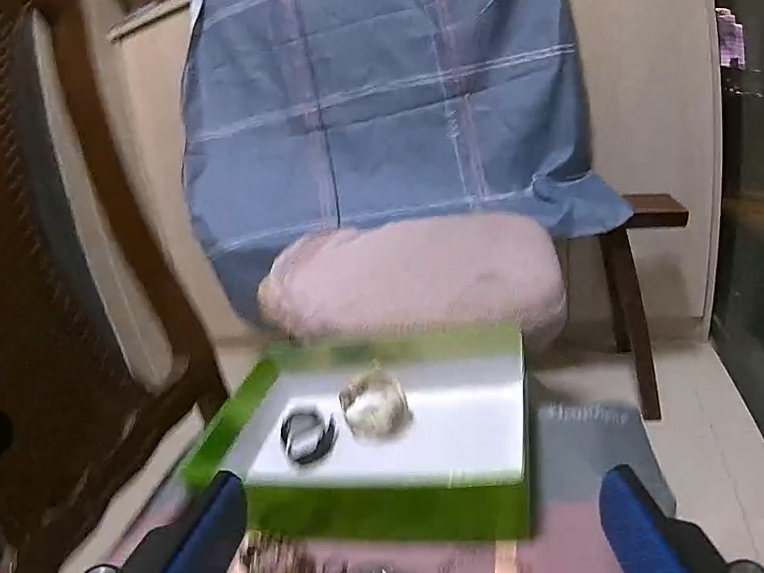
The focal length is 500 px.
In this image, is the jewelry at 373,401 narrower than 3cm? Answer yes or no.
no

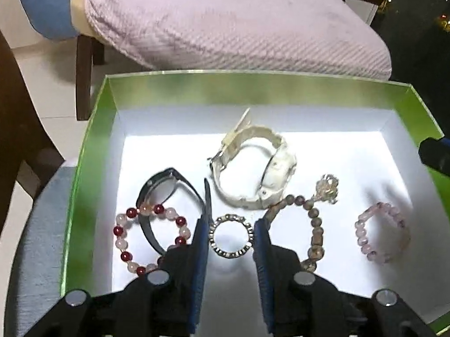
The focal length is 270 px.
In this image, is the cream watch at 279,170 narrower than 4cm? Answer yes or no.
no

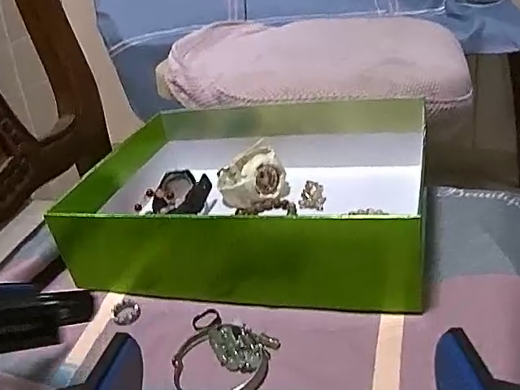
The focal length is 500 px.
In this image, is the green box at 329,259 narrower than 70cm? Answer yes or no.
yes

